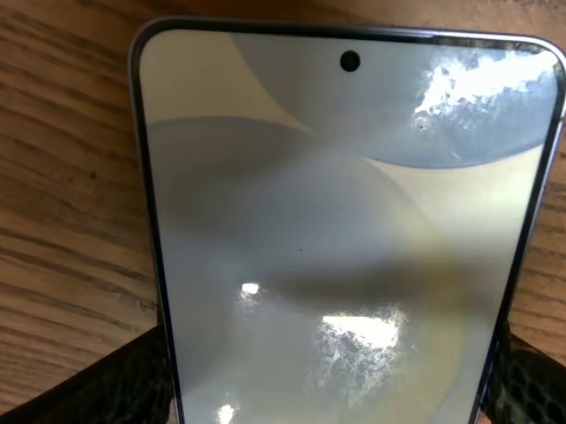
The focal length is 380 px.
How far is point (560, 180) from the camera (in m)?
0.085
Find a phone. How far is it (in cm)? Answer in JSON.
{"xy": [347, 145], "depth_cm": 6.8}
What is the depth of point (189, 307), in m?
0.082
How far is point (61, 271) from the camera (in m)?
0.089
